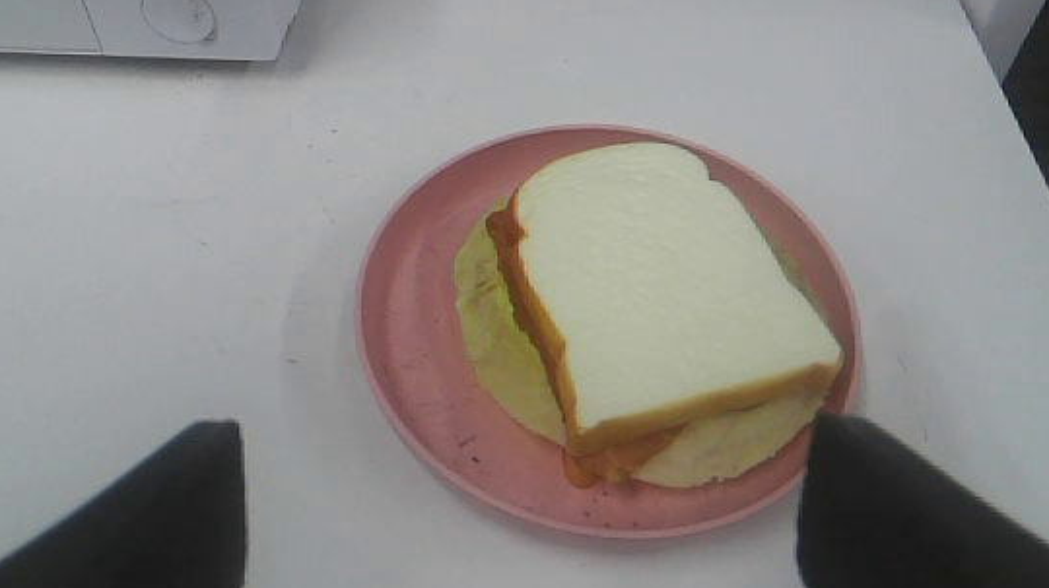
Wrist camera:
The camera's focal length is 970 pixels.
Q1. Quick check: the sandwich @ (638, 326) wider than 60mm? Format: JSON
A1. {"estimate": true}

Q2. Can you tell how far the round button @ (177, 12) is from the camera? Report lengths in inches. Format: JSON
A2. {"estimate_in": 19.4}

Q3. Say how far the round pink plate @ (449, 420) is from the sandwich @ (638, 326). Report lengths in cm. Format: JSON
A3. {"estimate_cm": 8.7}

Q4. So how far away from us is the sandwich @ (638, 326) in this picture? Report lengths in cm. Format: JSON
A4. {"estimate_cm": 36.8}

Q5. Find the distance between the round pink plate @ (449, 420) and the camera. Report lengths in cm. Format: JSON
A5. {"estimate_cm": 39.2}

